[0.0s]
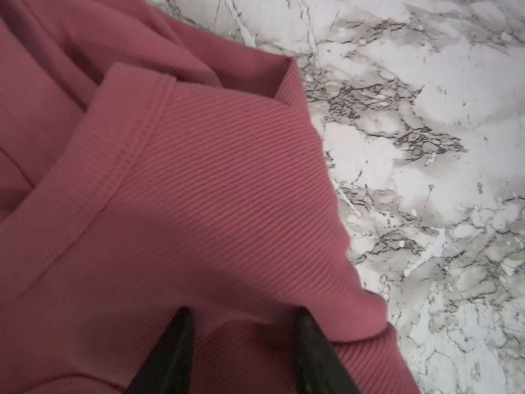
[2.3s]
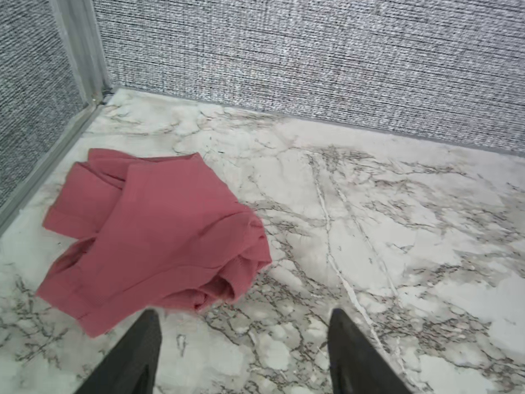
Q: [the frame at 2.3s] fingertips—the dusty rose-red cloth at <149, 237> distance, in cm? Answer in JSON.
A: {"estimate_cm": 19.6}
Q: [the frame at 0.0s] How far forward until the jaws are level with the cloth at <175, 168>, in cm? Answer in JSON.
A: {"estimate_cm": 1.6}
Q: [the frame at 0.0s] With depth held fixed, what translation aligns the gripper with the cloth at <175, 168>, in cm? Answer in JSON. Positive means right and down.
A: {"right_cm": -1.9, "down_cm": -4.8}
